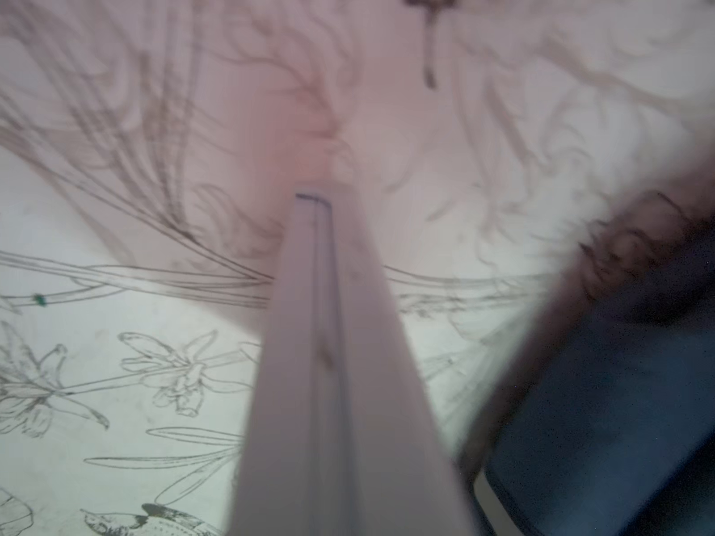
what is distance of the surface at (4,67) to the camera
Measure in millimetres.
53 millimetres.
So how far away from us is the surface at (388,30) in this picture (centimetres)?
6.7 centimetres.
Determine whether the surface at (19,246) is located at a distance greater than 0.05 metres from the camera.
Yes.
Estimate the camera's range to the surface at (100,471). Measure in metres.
0.109 metres.
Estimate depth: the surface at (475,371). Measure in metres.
0.125 metres.
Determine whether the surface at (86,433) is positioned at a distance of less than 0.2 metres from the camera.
Yes.
